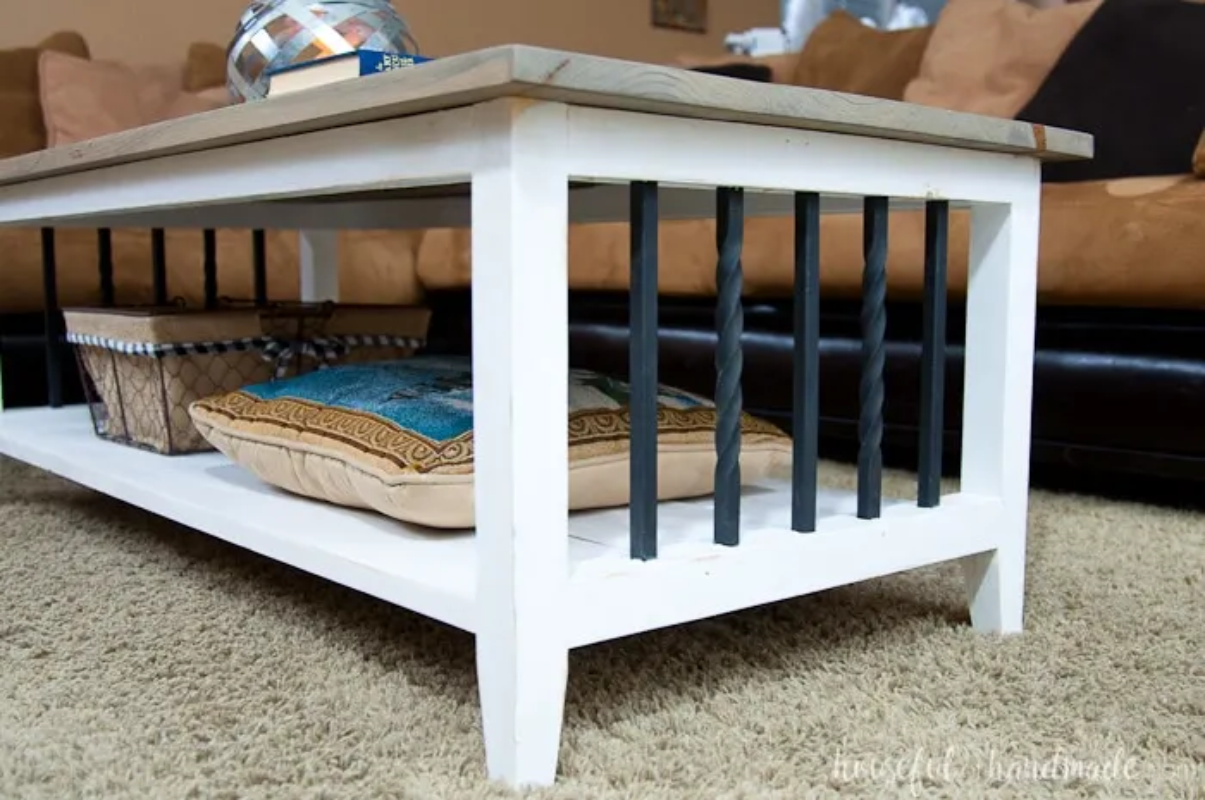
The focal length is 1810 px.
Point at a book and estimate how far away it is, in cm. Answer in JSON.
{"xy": [336, 69], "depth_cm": 150.0}
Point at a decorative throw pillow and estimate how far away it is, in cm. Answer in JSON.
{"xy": [434, 439], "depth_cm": 141.1}
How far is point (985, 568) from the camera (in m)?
1.474
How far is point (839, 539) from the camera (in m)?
1.365
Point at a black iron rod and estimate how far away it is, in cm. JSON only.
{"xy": [642, 369], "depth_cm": 124.4}
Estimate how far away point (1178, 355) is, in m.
1.908
